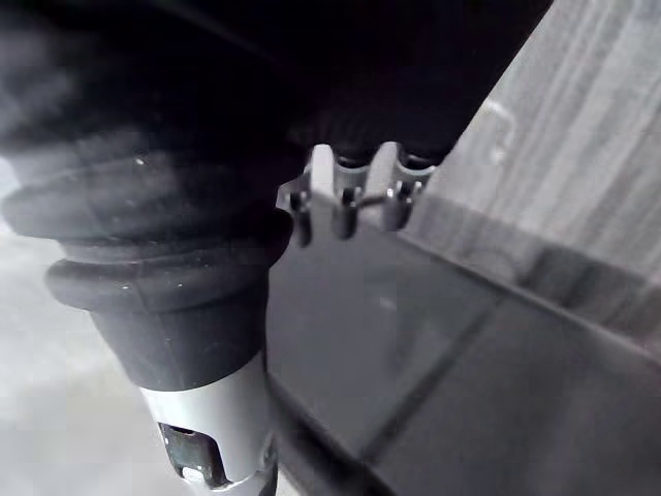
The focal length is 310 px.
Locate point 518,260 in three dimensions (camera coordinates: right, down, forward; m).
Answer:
(0.370, 0.003, 0.586)

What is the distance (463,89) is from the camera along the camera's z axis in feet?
0.205

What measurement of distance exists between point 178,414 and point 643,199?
24.92 inches

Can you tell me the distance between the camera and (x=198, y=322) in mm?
57

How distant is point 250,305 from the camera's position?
6.3 centimetres

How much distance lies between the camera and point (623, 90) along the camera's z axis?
42.0 cm

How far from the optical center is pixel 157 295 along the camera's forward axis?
51 mm

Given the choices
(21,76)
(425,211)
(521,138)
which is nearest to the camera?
(21,76)

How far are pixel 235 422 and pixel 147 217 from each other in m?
0.049

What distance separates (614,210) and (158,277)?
0.633 m

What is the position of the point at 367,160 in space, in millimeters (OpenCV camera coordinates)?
(18, -40, 126)

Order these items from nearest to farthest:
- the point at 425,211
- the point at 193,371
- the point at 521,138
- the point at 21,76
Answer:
the point at 21,76
the point at 193,371
the point at 521,138
the point at 425,211

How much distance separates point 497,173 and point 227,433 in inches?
24.76

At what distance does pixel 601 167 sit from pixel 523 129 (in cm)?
12.7

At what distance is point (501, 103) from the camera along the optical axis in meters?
0.524

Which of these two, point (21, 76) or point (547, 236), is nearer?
point (21, 76)

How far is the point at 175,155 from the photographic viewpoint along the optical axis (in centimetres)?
4.4

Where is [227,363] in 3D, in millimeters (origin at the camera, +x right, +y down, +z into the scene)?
(-19, 21, 64)

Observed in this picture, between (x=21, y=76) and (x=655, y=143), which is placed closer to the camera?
(x=21, y=76)

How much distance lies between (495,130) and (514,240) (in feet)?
0.657

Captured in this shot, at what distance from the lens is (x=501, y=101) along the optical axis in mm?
523

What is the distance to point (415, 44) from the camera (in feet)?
0.165

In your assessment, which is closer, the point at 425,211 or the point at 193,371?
the point at 193,371
